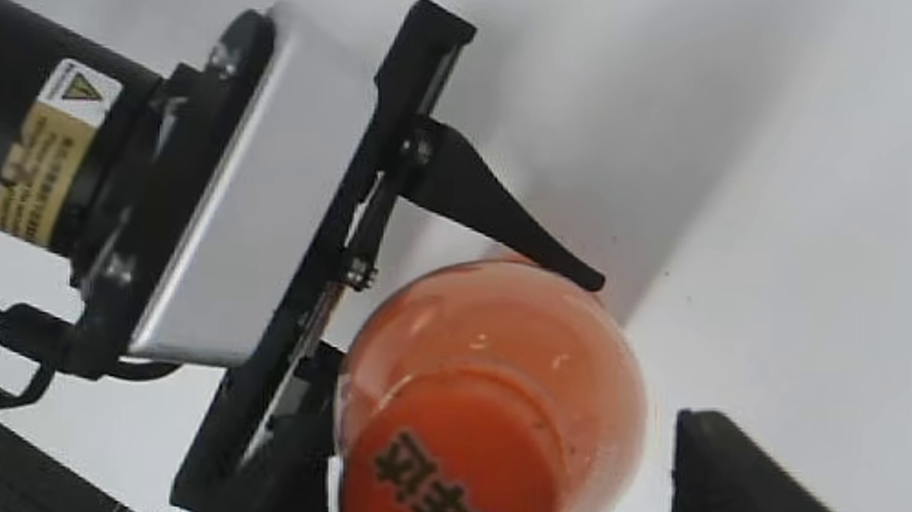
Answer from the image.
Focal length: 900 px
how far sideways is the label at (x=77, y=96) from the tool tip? Left by 4.0 inches
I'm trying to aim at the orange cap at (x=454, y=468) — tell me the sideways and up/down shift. Left by 0.2 inches and up by 0.3 inches
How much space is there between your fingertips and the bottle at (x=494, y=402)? 0.5 inches
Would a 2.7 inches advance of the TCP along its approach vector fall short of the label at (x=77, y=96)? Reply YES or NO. YES
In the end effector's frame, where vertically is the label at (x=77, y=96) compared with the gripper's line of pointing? Up by 1.0 inches
